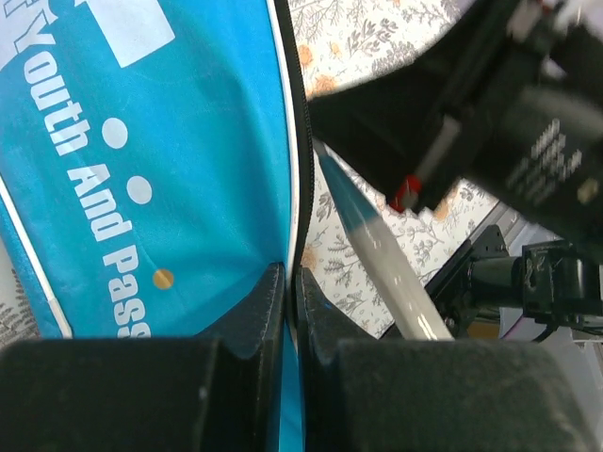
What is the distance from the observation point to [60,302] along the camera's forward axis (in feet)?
0.501

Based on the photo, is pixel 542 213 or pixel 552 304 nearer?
pixel 542 213

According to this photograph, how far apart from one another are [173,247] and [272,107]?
2.52 inches

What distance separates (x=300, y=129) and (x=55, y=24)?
0.102m

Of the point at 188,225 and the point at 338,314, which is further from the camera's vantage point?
the point at 188,225

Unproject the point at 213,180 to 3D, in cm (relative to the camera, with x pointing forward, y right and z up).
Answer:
(13.8, -3.0, 1.8)

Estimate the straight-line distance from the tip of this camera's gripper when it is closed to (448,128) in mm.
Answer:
89

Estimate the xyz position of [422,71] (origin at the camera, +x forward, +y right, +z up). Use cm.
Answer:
(16.5, 5.8, 7.1)

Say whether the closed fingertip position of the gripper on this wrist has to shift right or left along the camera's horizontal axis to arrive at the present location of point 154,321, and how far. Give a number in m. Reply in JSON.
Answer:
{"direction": "left", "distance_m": 0.054}

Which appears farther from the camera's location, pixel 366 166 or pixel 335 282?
pixel 335 282

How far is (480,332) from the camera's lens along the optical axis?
48.6 cm

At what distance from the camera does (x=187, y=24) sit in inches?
5.11

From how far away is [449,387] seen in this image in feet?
0.102

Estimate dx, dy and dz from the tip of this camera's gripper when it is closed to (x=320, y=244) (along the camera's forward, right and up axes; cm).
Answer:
(19.1, 2.6, 0.4)

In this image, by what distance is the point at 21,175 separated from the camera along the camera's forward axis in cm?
14.9

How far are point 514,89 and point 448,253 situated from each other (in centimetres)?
35.0

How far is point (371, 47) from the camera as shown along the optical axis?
0.412 metres

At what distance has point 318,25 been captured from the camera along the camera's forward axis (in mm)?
368

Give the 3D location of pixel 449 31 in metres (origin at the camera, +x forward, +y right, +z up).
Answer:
(0.149, 0.064, 0.081)

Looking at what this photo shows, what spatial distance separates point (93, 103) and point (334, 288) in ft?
0.844

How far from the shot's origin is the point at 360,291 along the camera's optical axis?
14.32 inches

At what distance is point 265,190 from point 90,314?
9.0 centimetres

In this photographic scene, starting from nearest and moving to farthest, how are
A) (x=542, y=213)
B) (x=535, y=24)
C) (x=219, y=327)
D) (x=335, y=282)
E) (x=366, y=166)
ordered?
(x=219, y=327), (x=535, y=24), (x=542, y=213), (x=366, y=166), (x=335, y=282)

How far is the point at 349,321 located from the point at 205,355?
5.9 centimetres

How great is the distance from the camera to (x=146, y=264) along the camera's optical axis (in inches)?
5.66

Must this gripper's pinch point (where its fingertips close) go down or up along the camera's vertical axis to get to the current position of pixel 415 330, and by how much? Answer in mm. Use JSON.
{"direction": "down", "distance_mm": 41}

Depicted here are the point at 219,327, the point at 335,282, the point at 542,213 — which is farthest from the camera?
the point at 335,282
